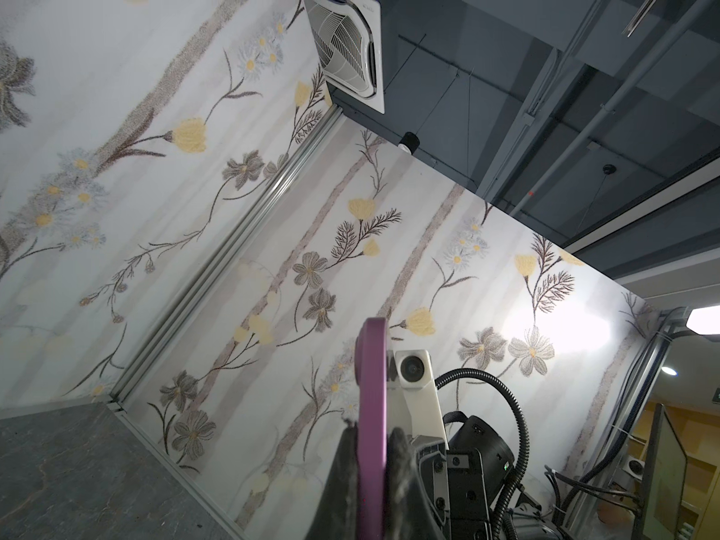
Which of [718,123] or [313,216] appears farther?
[718,123]

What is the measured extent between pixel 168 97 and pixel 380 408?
25.97 inches

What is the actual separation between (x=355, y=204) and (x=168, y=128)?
456 mm

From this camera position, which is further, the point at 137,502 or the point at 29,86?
the point at 137,502

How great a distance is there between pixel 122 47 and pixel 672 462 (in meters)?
1.20

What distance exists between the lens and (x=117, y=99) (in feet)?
1.60

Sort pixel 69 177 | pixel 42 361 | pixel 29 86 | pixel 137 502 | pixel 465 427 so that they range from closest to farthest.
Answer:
pixel 465 427 → pixel 29 86 → pixel 69 177 → pixel 137 502 → pixel 42 361

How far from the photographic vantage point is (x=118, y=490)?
1.861ft

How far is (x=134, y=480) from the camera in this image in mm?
604

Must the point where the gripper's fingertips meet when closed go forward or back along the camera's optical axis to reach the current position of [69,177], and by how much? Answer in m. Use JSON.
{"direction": "forward", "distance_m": 0.399}

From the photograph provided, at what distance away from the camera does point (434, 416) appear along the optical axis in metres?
0.27

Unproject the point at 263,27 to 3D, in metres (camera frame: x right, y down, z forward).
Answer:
(-0.196, -0.464, 0.623)

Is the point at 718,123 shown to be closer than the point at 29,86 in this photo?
No

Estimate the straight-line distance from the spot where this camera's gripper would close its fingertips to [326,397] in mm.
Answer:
719

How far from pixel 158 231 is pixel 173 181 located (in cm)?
11.2

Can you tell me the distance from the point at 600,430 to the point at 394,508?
2.891 feet

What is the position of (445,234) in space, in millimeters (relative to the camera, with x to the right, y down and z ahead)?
(239, -91, 819)

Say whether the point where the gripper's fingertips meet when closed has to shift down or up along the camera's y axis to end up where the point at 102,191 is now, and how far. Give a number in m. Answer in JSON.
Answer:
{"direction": "up", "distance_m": 0.177}

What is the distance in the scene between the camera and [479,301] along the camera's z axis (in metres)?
0.77

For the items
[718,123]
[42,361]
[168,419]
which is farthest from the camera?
[718,123]

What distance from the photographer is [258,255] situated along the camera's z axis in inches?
34.15

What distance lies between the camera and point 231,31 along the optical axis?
1.887 feet

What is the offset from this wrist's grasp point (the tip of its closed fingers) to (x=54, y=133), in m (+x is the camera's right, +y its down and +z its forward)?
(-0.439, -0.232, 0.357)

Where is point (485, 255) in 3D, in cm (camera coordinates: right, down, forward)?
(34.0, -3.6, 79.4)

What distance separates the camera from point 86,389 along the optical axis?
73.3 centimetres

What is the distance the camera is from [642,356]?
686mm

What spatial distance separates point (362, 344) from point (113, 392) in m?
0.98
